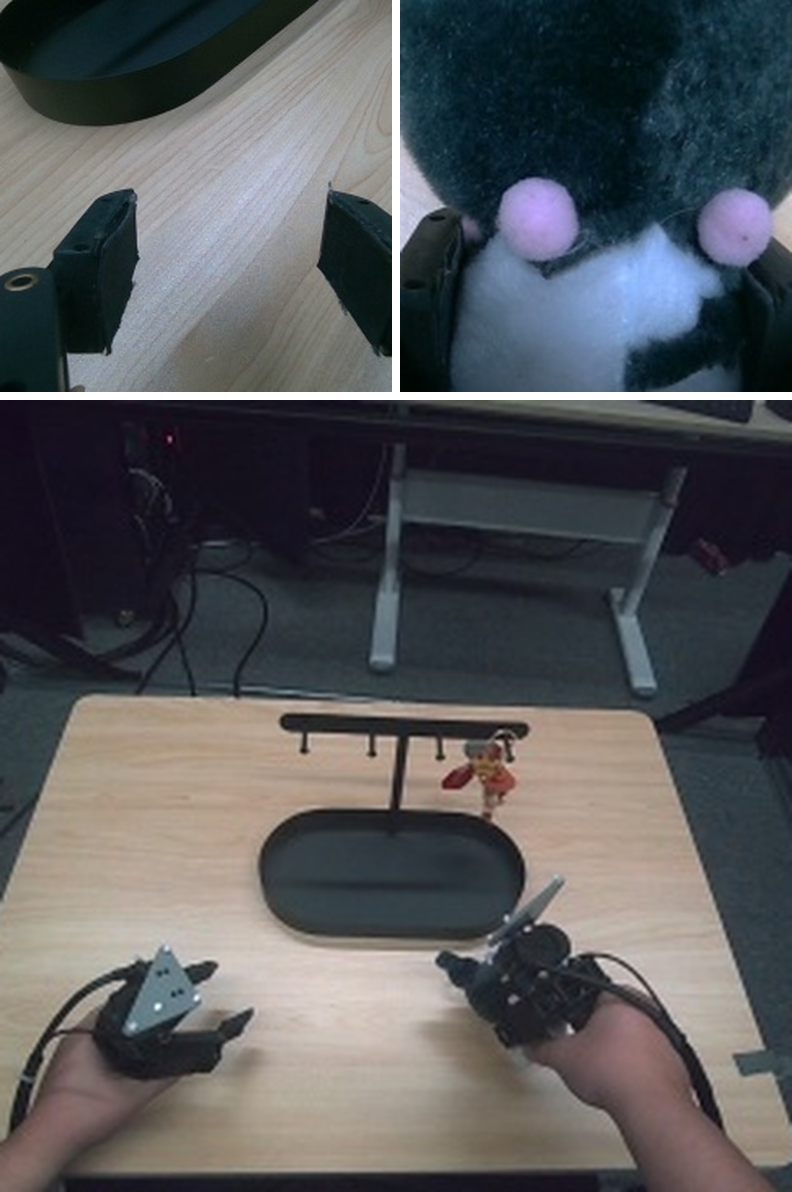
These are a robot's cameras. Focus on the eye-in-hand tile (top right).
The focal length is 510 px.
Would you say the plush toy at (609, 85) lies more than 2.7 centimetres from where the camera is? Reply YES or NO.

YES.

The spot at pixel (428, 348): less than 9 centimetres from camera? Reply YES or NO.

YES.

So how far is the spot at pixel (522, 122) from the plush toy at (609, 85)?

~1.2 centimetres.

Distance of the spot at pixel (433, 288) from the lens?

~7.2 centimetres.

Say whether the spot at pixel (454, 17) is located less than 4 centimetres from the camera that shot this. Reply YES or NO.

NO.

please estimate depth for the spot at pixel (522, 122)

~6.6 centimetres.

